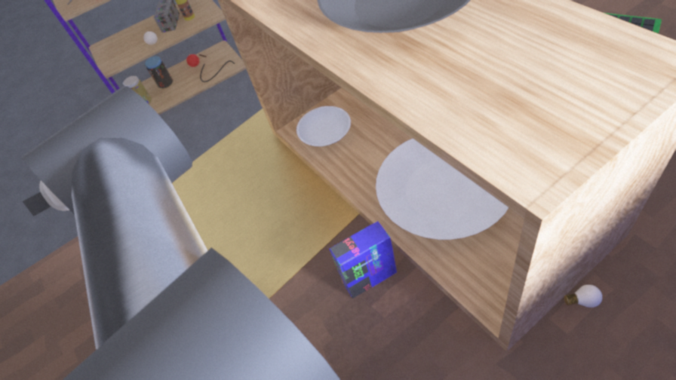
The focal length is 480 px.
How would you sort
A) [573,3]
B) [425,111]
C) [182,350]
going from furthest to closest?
1. [573,3]
2. [425,111]
3. [182,350]

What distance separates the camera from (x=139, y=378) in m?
0.208

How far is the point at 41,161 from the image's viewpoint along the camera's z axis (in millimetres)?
428

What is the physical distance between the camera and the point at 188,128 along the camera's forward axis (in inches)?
83.25

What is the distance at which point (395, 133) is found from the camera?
76.5 cm

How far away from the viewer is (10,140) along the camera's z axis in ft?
7.547

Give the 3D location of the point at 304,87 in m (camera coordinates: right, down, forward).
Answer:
(-0.056, -0.171, 0.801)

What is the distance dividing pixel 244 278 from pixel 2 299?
0.692 metres

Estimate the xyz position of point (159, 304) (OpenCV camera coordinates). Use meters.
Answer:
(-0.087, 0.056, 0.235)

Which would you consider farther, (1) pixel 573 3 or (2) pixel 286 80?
(2) pixel 286 80

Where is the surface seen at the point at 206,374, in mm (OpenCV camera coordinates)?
(-57, 80, 209)

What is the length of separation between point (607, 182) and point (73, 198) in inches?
17.44

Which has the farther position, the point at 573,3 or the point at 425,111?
the point at 573,3

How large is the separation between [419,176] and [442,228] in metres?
0.098

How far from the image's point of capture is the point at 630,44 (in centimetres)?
42.4

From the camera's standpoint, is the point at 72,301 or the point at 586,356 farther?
the point at 72,301

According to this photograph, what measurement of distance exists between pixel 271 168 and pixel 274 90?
0.413ft

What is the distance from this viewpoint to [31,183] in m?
2.085

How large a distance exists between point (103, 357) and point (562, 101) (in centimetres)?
37.5

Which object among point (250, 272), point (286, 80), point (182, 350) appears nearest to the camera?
point (182, 350)

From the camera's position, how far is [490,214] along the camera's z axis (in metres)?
0.627

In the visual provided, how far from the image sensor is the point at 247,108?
212.2cm

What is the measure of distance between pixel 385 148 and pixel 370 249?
0.233 metres
